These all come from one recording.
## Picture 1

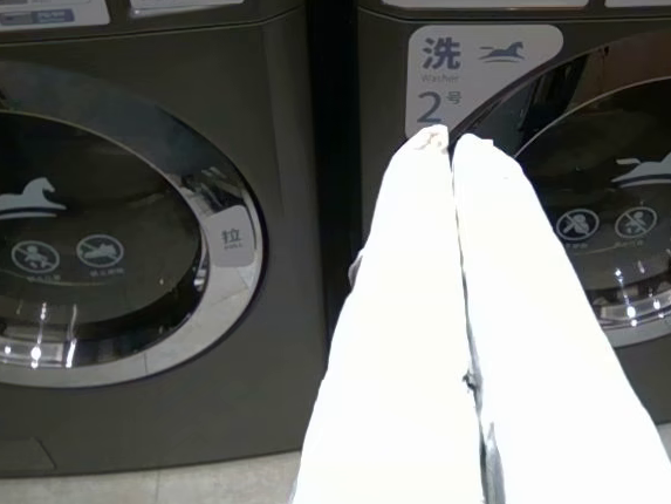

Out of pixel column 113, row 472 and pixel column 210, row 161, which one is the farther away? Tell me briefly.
I think pixel column 113, row 472.
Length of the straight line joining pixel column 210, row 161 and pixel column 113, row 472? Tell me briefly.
Around 28.4 inches, point to point.
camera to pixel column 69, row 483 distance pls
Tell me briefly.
52.7 inches.
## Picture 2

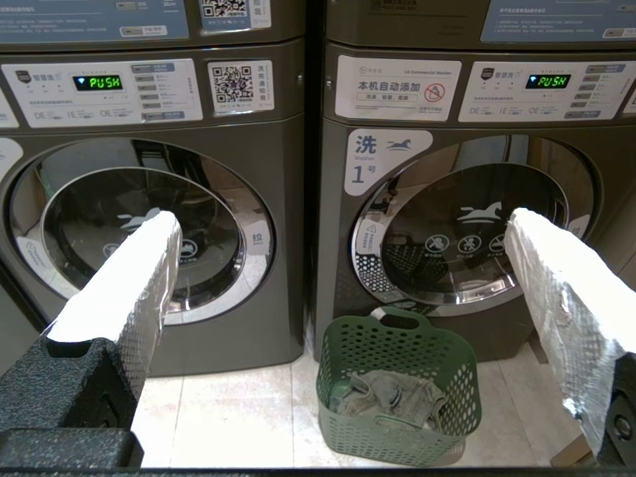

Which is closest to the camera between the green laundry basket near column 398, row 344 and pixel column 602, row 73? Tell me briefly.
Looks like pixel column 602, row 73.
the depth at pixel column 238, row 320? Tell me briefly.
Pixel column 238, row 320 sits about 44.8 inches away.
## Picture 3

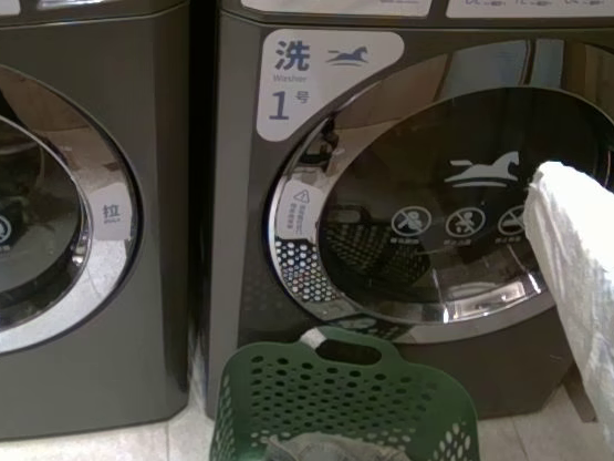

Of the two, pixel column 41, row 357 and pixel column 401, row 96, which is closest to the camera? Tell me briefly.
Pixel column 401, row 96 is the nearer one.
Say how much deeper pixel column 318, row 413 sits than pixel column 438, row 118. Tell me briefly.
Pixel column 318, row 413 is 14.2 inches farther back.
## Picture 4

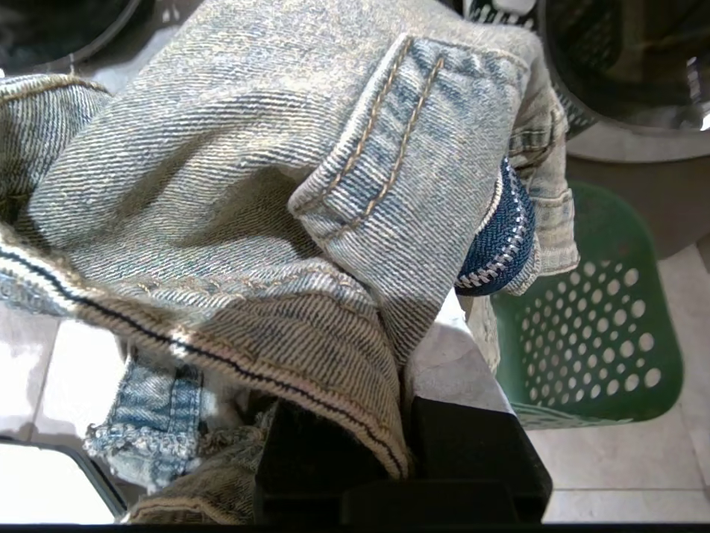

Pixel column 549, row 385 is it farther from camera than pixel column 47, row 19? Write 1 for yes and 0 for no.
1
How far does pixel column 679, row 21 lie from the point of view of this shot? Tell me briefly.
Around 18.6 inches.
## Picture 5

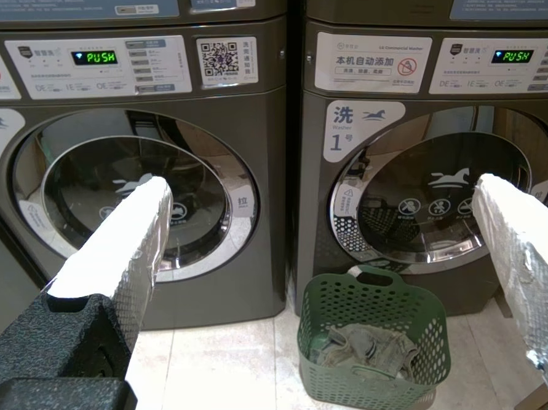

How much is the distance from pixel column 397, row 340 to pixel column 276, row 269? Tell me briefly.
About 17.0 inches apart.
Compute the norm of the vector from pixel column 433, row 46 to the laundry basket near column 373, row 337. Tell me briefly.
Best guess: 33.9 inches.
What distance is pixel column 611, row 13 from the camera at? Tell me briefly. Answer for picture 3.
31.2 inches from the camera.
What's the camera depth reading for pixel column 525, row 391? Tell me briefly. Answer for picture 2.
Approximately 53.5 inches.
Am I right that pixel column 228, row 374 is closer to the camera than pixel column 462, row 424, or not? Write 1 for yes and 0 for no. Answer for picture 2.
0
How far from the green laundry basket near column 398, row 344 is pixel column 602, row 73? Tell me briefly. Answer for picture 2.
Roughly 30.0 inches in a straight line.
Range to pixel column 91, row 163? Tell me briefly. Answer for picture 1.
Its depth is about 33.0 inches.
